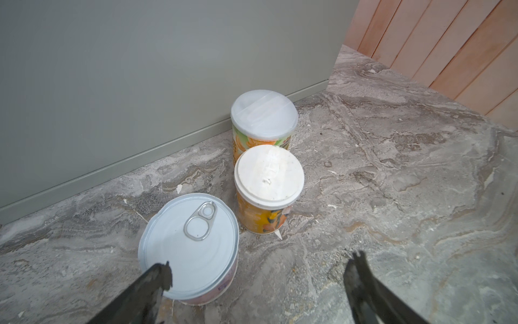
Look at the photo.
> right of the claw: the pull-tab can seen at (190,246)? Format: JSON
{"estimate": false}
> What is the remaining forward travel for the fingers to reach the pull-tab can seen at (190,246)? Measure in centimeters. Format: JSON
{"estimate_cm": 4.0}
